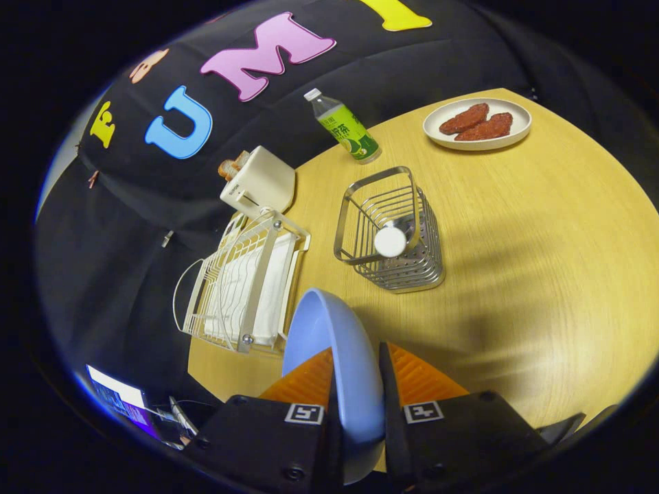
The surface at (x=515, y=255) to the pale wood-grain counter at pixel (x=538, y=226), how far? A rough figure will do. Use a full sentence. Measured in 3D, the distance from the surface at (x=515, y=255) to the pale wood-grain counter at pixel (x=538, y=226) is 47 mm.
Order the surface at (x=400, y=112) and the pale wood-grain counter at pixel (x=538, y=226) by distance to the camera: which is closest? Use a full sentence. Between the surface at (x=400, y=112) and the pale wood-grain counter at pixel (x=538, y=226), the one closer to the camera is the pale wood-grain counter at pixel (x=538, y=226).
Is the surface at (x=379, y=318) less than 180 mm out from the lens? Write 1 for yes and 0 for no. 0
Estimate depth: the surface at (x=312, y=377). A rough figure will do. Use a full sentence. The image puts the surface at (x=312, y=377) at a depth of 94 mm.
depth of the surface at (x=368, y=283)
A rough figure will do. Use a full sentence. In camera coordinates, the surface at (x=368, y=283) has a depth of 276 mm.
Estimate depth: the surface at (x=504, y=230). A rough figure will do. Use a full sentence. From where the picture was taken, the surface at (x=504, y=230) is about 179 mm away.
